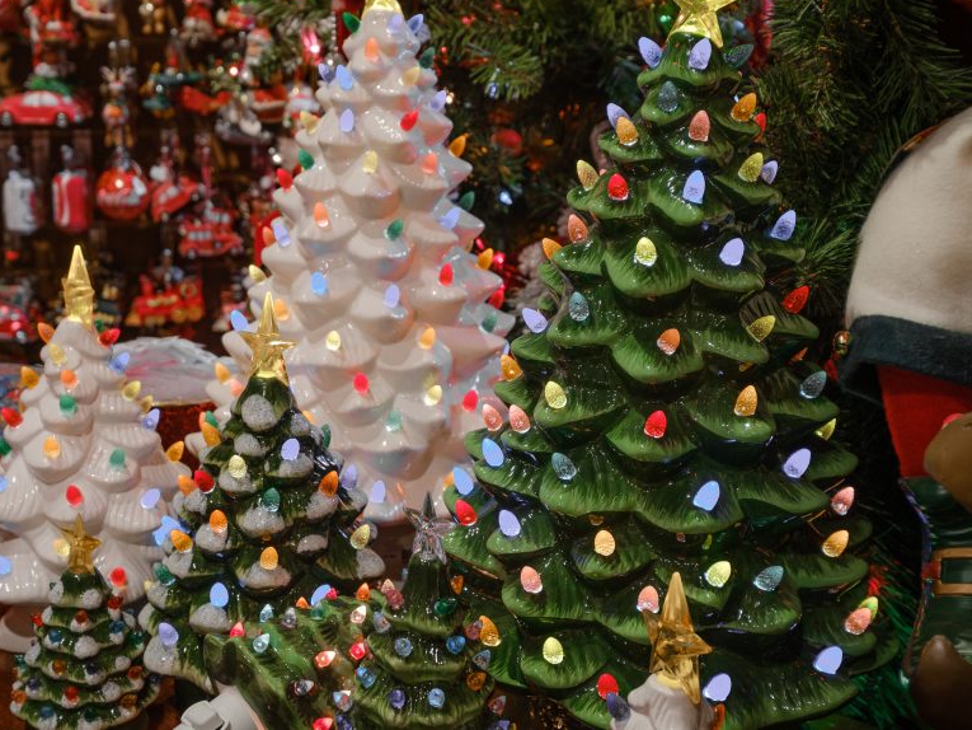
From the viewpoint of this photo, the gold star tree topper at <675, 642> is 703 mm away.
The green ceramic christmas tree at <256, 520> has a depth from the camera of 865 mm.
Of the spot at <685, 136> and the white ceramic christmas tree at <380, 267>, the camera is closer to the spot at <685, 136>.
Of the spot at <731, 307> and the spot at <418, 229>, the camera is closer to the spot at <731, 307>.
